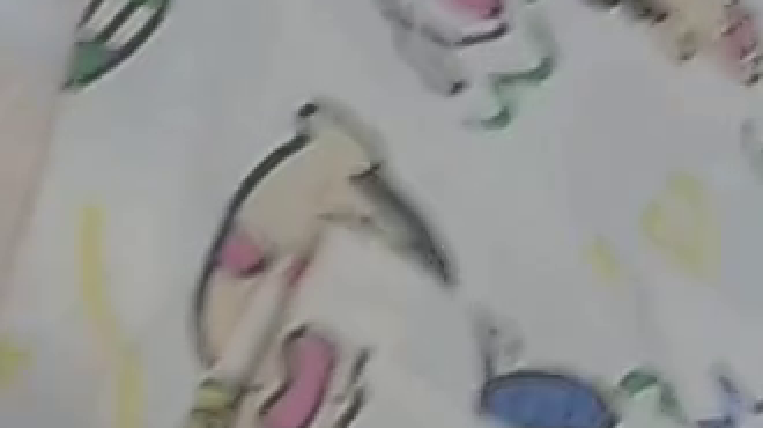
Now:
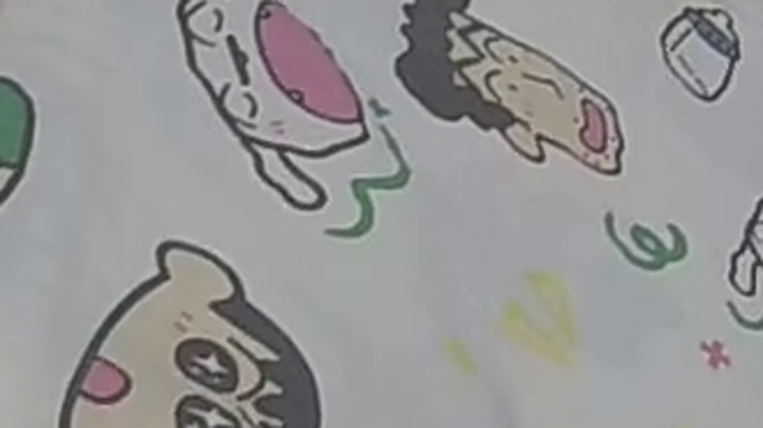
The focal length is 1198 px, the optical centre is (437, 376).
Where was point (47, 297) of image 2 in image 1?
[186, 150]
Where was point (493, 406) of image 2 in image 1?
[631, 306]
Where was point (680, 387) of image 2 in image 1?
out of view
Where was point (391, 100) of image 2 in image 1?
out of view
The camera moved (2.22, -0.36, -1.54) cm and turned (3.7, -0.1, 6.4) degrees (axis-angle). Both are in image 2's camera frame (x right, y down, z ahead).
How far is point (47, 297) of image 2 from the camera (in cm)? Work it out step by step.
Match in image 1: (186, 150)
Lens distortion: too large to triangulate
Estimated depth ≈ 17.7 cm
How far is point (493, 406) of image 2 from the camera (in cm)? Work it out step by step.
Match in image 1: (631, 306)
Lens distortion: small
With the camera's turn undone = (631, 306) rotated by (-3.7, 0.1, -6.4) degrees = (628, 362)
Shift in x = 628 − 493 = 135 px
Pixels from centre = 628 − 437 = 191 px
Depth = (focal length × move right − pixels from centre × move ahead) / shift = (1198 × 2.22 − 191 × (-1.54)) / 135 = (2659.56 − (-294.14)) / 135 = 2953.7 / 135 = 21.9 cm
